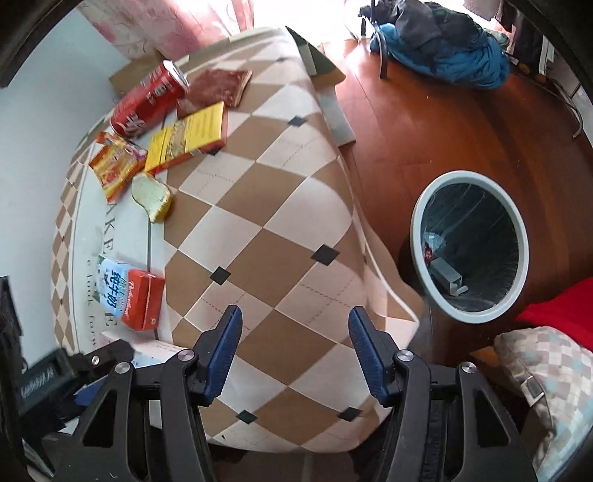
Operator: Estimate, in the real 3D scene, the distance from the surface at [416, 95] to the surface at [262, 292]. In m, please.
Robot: 0.863 meters
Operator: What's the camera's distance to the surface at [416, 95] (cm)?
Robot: 58.8 centimeters
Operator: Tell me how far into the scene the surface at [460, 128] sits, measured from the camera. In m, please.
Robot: 0.537 meters
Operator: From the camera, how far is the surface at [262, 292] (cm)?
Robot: 15.5 centimeters
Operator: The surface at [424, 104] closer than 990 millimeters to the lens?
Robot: yep
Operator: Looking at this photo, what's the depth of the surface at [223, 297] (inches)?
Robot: 6.3 inches
